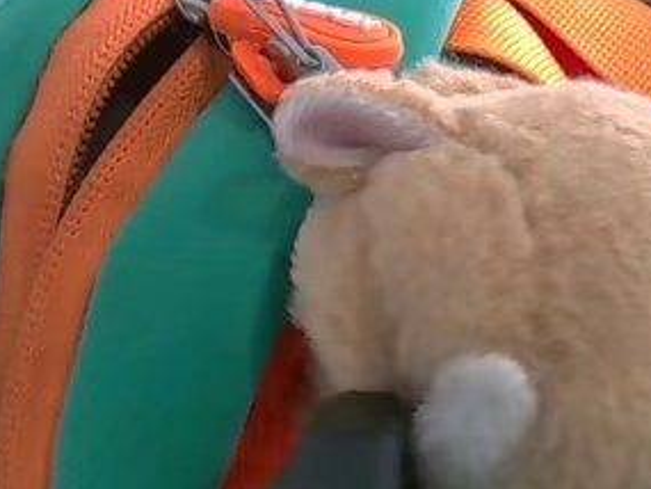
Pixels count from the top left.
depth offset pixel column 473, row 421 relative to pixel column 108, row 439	-1.0 inches
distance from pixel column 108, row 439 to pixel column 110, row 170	1.2 inches
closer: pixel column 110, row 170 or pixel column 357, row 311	pixel column 357, row 311
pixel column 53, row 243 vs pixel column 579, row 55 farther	pixel column 579, row 55
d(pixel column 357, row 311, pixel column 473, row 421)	0.7 inches
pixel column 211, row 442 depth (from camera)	3.8 inches
